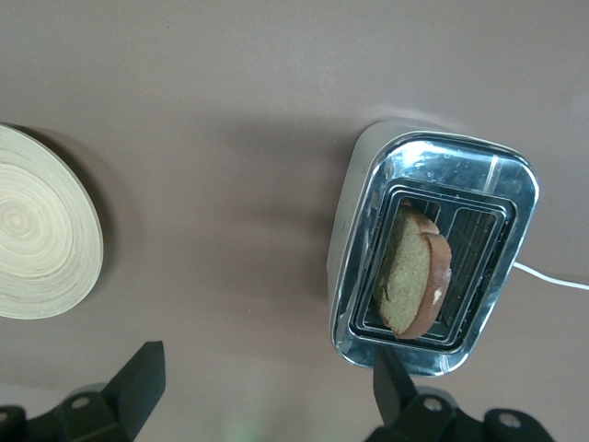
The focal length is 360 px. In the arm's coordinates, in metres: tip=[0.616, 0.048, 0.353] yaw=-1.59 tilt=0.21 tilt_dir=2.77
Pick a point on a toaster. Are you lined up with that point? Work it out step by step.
Toaster: pixel (471, 184)
Where the gripper would land: (304, 186)
Gap right in the picture ~ 0.151 m
Gap up in the picture ~ 0.043 m
Picture right, in the arm's axes = (cos(yaw), sin(yaw)) = (cos(-1.59), sin(-1.59)) = (-0.019, -1.000)
Picture up, in the arm's axes = (-sin(yaw), cos(yaw)) = (1.000, -0.019)
Move = gap right * picture right + gap up * picture up = 0.151 * (-0.019, -1.000) + 0.043 * (1.000, -0.019) = (0.040, -0.152) m
New position = tip + move = (0.616, 0.048) + (0.040, -0.152) = (0.656, -0.104) m
Length of the move = sqrt(0.040**2 + (-0.152)**2) = 0.157 m
Lined up (within 0.02 m)? 0.157 >= 0.02, so no
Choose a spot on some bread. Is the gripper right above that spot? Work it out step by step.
Bread: pixel (414, 273)
Where the gripper would land: (304, 186)
Gap right in the picture ~ 0.103 m
Gap up in the picture ~ -0.030 m
Picture right, in the arm's axes = (cos(yaw), sin(yaw)) = (cos(-1.59), sin(-1.59)) = (-0.019, -1.000)
Picture up, in the arm's axes = (-sin(yaw), cos(yaw)) = (1.000, -0.019)
Move = gap right * picture right + gap up * picture up = 0.103 * (-0.019, -1.000) + (-0.030) * (1.000, -0.019) = (-0.032, -0.102) m
New position = tip + move = (0.616, 0.048) + (-0.032, -0.102) = (0.584, -0.054) m
Length of the move = sqrt((-0.032)**2 + (-0.102)**2) = 0.107 m
Lined up (within 0.02 m)? 0.107 >= 0.02, so no
